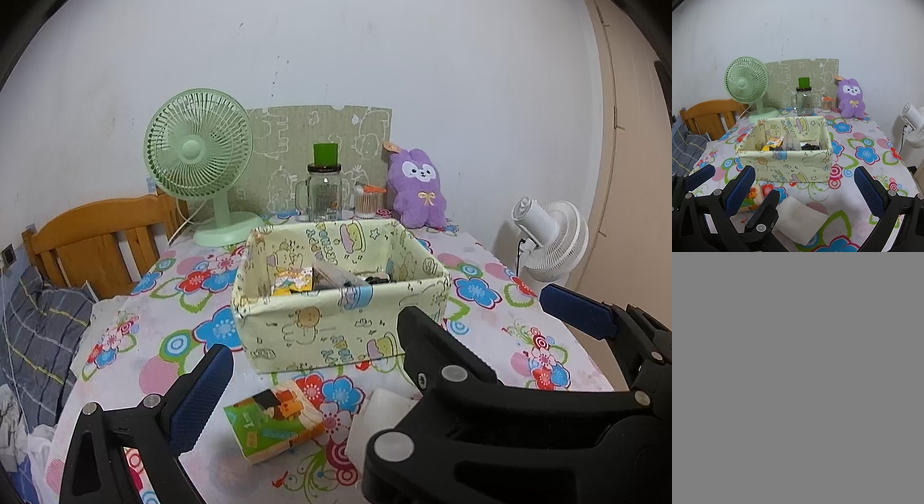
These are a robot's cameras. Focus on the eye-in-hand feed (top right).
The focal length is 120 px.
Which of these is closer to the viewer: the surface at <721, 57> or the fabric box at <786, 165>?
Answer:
The fabric box at <786, 165> is nearer the lens.
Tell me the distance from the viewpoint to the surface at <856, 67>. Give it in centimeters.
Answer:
The depth is 54.2 centimeters.
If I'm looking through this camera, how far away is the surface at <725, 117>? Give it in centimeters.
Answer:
76.9 centimeters from the camera.
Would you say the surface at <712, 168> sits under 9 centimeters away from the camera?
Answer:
No
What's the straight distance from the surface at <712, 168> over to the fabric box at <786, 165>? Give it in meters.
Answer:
Looks like 0.137 meters.
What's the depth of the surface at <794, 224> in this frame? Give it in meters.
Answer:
Looks like 0.148 meters.
